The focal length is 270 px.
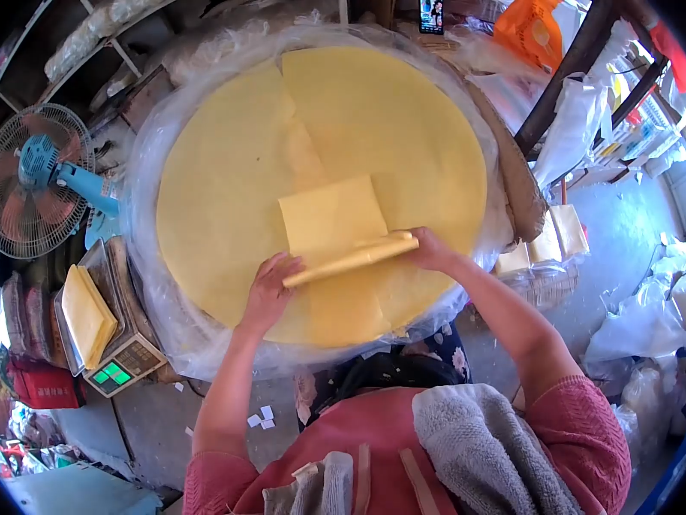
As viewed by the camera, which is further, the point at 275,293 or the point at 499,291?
the point at 275,293

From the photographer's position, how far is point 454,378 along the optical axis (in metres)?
0.404

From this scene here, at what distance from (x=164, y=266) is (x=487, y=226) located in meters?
0.697

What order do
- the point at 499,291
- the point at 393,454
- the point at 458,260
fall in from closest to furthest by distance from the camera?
the point at 393,454 → the point at 499,291 → the point at 458,260

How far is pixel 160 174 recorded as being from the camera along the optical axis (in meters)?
0.583

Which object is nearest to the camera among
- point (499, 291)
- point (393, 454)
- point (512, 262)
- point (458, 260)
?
point (393, 454)

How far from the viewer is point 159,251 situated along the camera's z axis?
1.666ft

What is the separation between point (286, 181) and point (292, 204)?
2.52 inches

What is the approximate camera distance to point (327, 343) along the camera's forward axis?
45.8 cm

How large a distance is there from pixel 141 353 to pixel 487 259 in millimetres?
764

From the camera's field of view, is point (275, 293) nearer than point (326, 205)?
Yes

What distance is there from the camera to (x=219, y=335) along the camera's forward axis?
0.456 meters

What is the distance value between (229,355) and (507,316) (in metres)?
0.421

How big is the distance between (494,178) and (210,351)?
68.2cm

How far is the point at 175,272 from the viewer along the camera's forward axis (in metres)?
0.501

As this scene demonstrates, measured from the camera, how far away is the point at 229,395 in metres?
0.324

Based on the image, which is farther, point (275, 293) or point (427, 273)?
point (427, 273)

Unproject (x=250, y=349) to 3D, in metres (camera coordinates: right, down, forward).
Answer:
(-0.145, 0.144, 0.381)

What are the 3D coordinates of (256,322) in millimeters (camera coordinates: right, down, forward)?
(-138, 104, 397)

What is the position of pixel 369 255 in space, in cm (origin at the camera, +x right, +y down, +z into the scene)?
(3.6, -0.2, 36.7)

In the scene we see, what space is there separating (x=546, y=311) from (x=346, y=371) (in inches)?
35.84

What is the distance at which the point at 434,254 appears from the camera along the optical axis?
1.317 ft

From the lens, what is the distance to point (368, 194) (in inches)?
20.25
